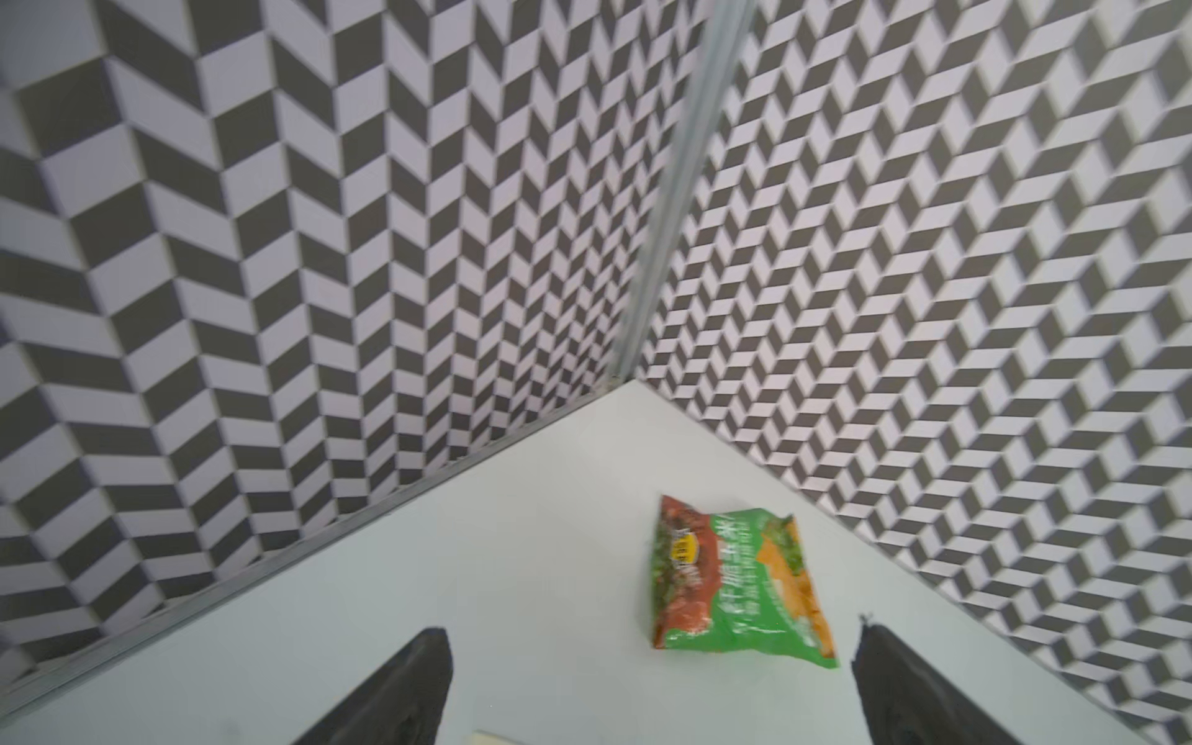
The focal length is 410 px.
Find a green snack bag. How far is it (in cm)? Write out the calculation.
Pixel: (734, 598)
Edges: (652, 571), (812, 589)
Apparent size = sqrt((812 - 652)^2 + (589 - 571)^2) = 161 px
Physical size: about 13.3 cm
Distance = focal length * physical size / apparent size = 410 * 13.3 / 161 = 33.9 cm
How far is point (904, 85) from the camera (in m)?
0.353
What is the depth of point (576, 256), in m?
0.438
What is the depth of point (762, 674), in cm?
32.3
